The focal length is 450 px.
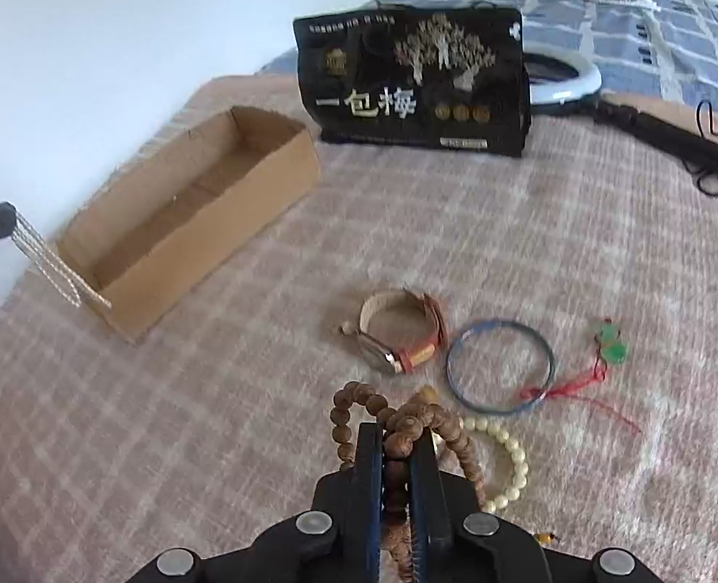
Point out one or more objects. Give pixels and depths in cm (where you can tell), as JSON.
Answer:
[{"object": "blue bangle", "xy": [502, 365]}, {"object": "watch", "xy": [404, 331], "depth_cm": 30.4}, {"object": "long brown wooden bead strand", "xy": [375, 407]}, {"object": "pale bead bracelet", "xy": [516, 461]}, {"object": "pearl strands", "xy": [58, 274]}]

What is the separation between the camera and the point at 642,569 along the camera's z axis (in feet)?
0.184

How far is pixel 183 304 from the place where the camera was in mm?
380

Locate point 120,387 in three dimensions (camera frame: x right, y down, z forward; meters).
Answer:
(-0.206, 0.079, 0.338)

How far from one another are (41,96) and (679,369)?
779 mm

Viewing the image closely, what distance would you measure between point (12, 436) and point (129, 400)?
17.5 cm

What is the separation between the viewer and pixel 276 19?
81.3 cm

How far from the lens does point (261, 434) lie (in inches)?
11.00

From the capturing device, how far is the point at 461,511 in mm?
81

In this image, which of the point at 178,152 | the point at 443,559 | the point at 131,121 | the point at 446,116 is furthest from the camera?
the point at 131,121

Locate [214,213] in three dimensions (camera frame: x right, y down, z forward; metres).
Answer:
(-0.123, -0.067, 0.362)

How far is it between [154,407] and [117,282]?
0.103 m

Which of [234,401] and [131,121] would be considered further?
[131,121]

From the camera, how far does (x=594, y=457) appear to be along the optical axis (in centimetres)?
21.6

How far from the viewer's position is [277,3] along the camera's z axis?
801 mm

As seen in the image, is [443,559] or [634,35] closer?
[443,559]

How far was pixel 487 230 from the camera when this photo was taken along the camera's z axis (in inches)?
13.73

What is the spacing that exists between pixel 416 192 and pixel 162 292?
0.799 feet
